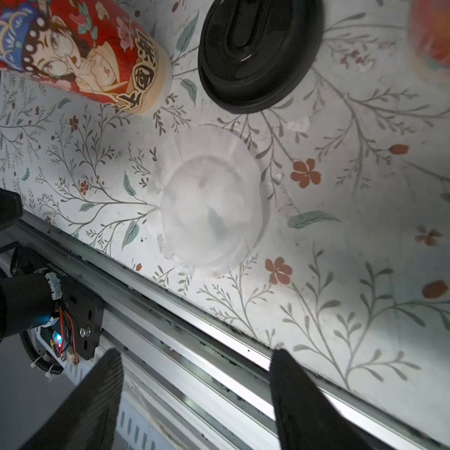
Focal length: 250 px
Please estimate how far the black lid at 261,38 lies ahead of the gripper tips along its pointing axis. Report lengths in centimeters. About 13.3 cm.
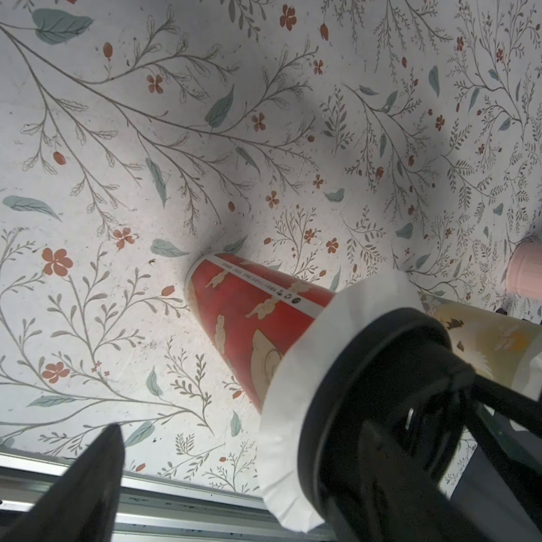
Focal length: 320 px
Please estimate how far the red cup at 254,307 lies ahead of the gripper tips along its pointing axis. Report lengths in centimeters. About 8.8 cm.
